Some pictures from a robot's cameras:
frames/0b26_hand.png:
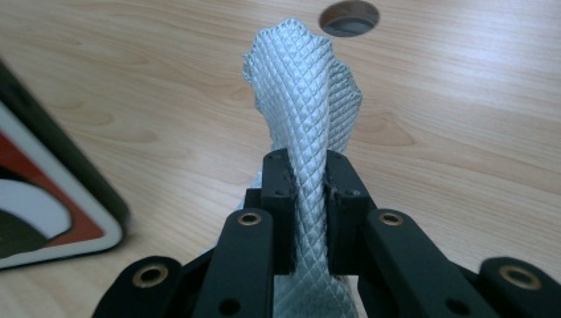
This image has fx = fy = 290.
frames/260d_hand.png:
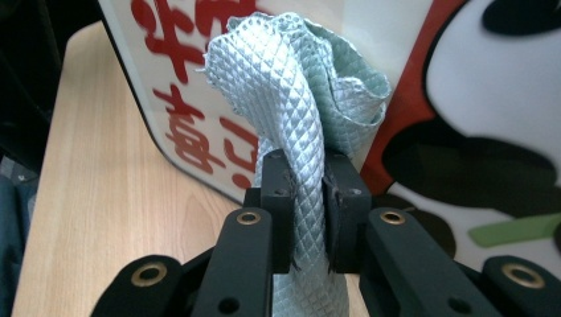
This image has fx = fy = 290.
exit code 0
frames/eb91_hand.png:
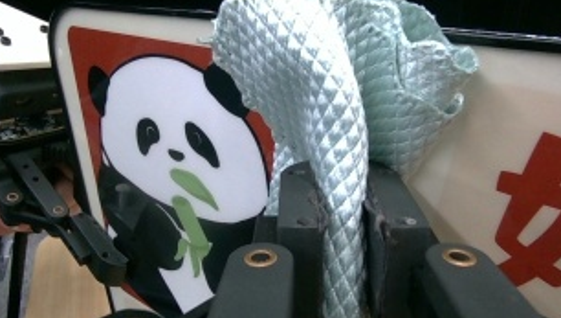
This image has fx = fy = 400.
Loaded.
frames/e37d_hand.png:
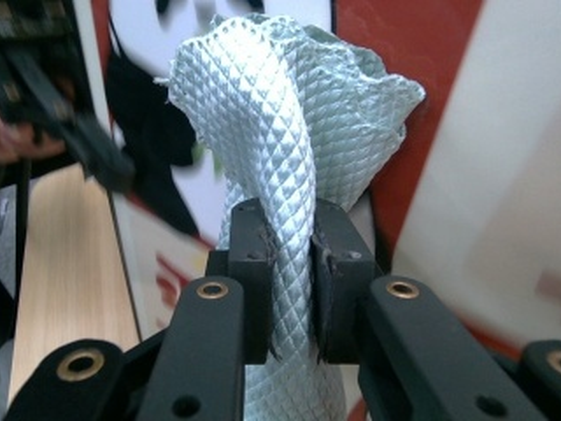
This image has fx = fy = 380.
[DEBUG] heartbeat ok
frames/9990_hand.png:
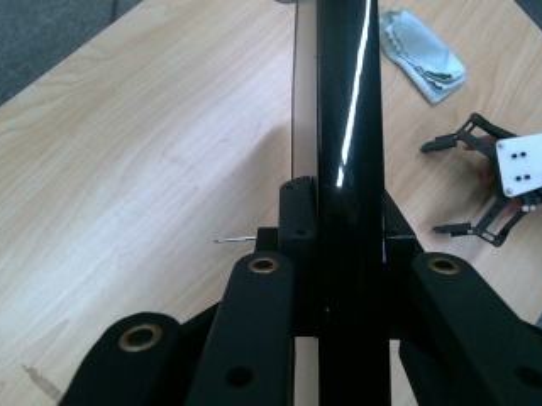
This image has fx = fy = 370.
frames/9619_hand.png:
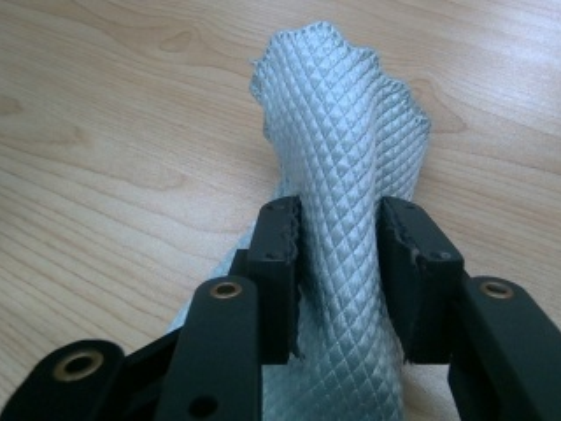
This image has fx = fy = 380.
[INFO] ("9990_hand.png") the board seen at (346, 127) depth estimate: 8.0 centimetres.
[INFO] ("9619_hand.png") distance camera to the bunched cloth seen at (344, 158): 8.1 centimetres.
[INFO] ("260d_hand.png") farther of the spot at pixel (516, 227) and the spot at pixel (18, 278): The spot at pixel (18, 278).
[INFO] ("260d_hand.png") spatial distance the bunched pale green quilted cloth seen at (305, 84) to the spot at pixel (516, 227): 7.2 centimetres.
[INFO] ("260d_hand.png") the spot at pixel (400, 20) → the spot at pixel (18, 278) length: 28.8 centimetres.
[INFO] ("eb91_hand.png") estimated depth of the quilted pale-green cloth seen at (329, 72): 7.8 centimetres.
